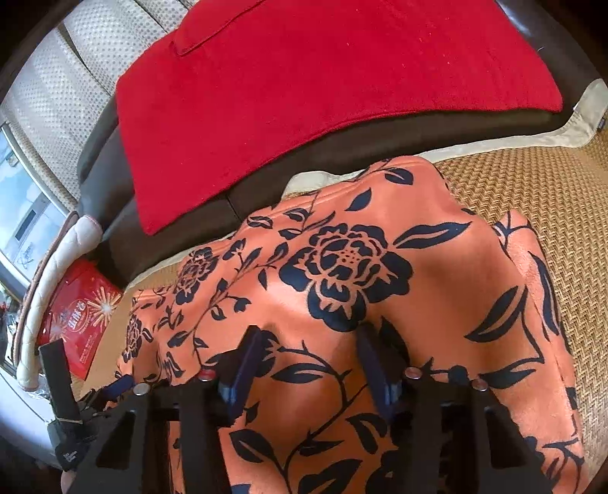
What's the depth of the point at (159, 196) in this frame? 15.0 in.
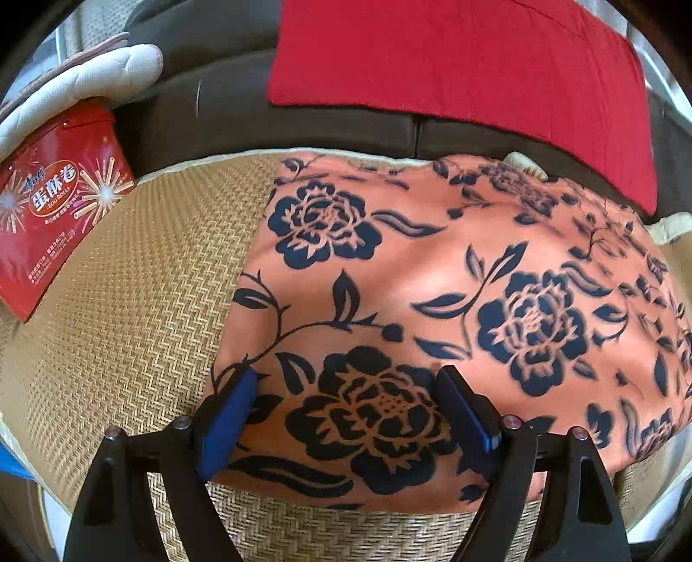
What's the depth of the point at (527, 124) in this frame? 13.4 in.
